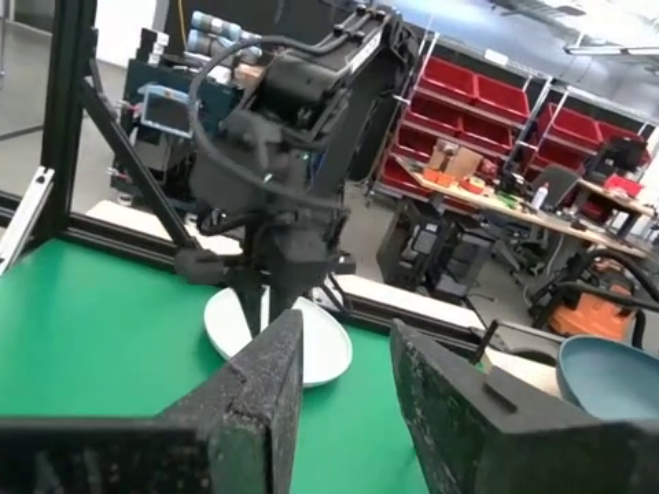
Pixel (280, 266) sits thirty-seven centimetres from the camera.
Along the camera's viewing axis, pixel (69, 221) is sixty-one centimetres out.
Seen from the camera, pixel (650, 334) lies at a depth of three hundred twenty-five centimetres.
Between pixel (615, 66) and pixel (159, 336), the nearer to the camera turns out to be pixel (159, 336).
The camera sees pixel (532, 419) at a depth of six centimetres.
